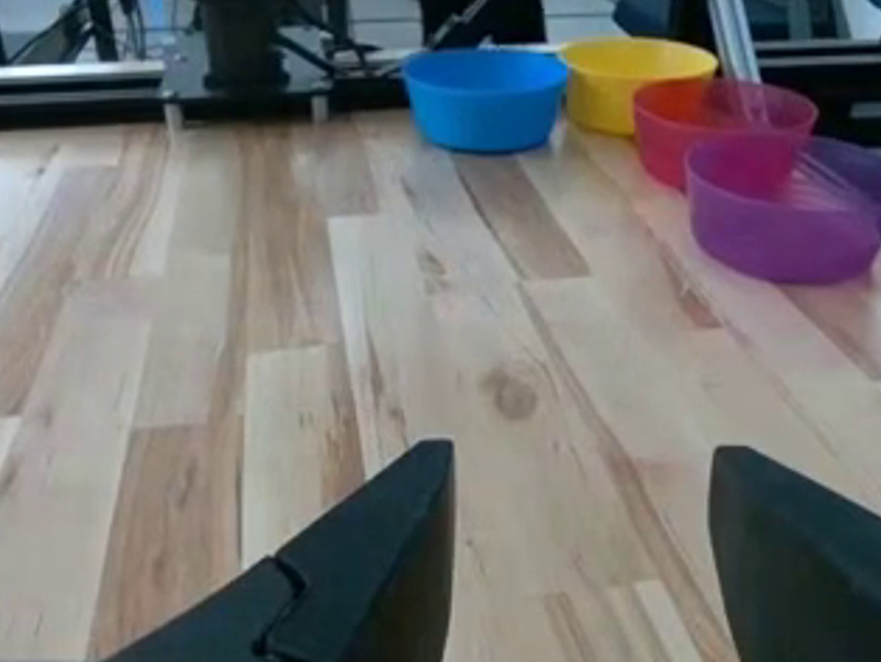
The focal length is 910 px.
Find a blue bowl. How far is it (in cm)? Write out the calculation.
Pixel: (478, 107)
Edge pixels: (411, 100), (559, 100)
Apparent size = 559 - 411 = 148 px
Physical size ≈ 10.6 cm
Depth = focal length × physical size / apparent size = 910 × 10.6 / 148 = 65.2 cm
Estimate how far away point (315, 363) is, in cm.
40.6
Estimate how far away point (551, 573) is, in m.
0.298
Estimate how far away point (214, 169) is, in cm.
61.2
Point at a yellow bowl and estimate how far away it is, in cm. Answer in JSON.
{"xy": [601, 54], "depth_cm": 71.2}
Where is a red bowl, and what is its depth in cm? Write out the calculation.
Pixel: (753, 105)
Edge pixels: (637, 139), (815, 120)
Apparent size = √((815 - 637)² + (139 - 120)²) = 179 px
Physical size ≈ 11.3 cm
Depth = focal length × physical size / apparent size = 910 × 11.3 / 179 = 57.4 cm
